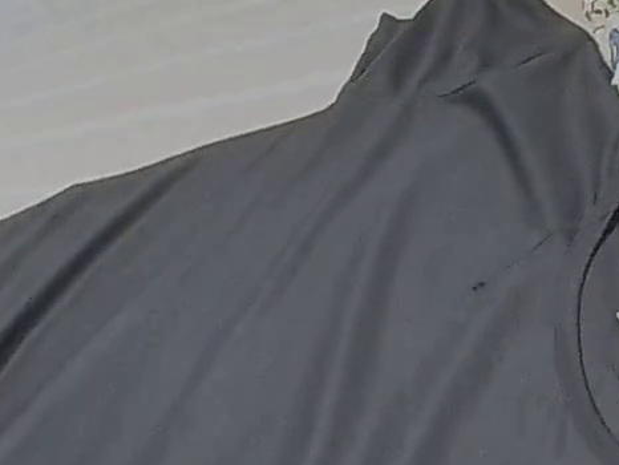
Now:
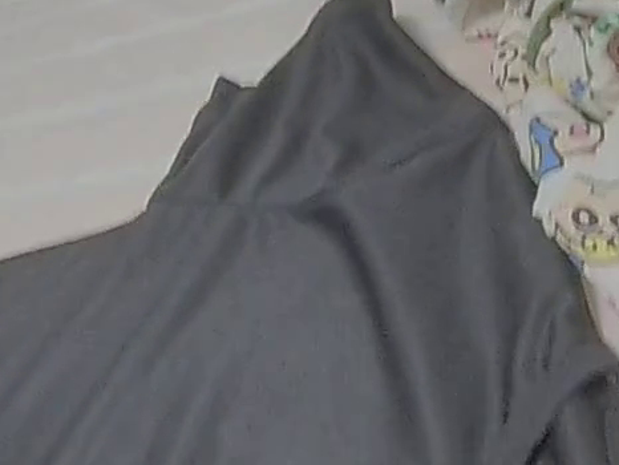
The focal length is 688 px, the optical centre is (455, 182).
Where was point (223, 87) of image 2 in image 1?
[386, 20]
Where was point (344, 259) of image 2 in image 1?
[486, 124]
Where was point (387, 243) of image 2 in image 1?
[515, 111]
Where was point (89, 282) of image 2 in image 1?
[296, 150]
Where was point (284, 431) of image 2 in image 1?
[451, 222]
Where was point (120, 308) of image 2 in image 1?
[324, 163]
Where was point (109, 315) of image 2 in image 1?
[316, 168]
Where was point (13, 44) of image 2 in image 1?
[186, 0]
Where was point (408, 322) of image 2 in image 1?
[531, 155]
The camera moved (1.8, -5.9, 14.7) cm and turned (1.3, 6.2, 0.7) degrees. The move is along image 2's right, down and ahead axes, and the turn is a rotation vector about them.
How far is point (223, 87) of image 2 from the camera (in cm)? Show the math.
In image 1: (386, 20)
Lens distortion: too large to triangulate
Depth by eye ~ 37.5 cm
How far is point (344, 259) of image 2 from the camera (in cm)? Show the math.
In image 1: (486, 124)
Lens distortion: small
With the camera's turn undone = (486, 124) rotated by (-1.3, -6.2, -0.7) degrees = (411, 140)
Parallax in y = 140 - 259 = -119 px
Pixels from centre = 140 - 182 = -42 px
Depth = (focal length * move down - pixels from centre * move ahead) / parallax = (688 * (-5.9) - (-42) * 14.7) / (-119) = (-4059.2 - (-617.4)) / (-119) = -3441.8 / (-119) = 28.9 cm
